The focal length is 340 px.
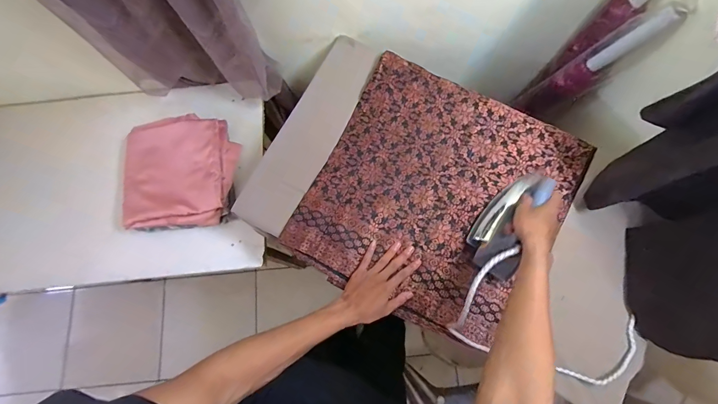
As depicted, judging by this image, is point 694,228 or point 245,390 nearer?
point 245,390

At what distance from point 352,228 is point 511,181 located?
329mm

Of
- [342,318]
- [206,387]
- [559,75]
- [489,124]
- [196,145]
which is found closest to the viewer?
[206,387]

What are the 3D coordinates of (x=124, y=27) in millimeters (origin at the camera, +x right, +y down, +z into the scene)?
(-451, -336, 653)

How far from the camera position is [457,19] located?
2.362ft

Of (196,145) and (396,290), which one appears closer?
(396,290)

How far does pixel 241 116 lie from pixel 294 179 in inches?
13.52

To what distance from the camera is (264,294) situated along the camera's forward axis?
144.3 cm

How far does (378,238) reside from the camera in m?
0.651

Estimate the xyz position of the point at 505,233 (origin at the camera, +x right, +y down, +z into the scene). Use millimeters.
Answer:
(246, 54, 571)

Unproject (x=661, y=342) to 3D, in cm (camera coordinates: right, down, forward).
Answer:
(50.9, 23.6, 57.1)

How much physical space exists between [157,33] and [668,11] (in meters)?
0.988

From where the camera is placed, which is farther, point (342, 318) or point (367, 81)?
point (367, 81)

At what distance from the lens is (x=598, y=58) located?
0.780m

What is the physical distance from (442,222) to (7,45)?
40.65 inches

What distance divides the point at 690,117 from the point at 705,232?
0.648ft

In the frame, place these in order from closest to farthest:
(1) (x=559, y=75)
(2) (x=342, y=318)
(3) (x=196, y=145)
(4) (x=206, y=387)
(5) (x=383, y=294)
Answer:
(4) (x=206, y=387)
(2) (x=342, y=318)
(5) (x=383, y=294)
(3) (x=196, y=145)
(1) (x=559, y=75)

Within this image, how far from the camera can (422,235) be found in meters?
0.653

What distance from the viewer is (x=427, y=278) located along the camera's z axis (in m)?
0.633

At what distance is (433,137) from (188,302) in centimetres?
125.8

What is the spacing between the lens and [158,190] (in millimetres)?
787

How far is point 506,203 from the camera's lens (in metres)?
0.646

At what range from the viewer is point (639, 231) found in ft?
2.004
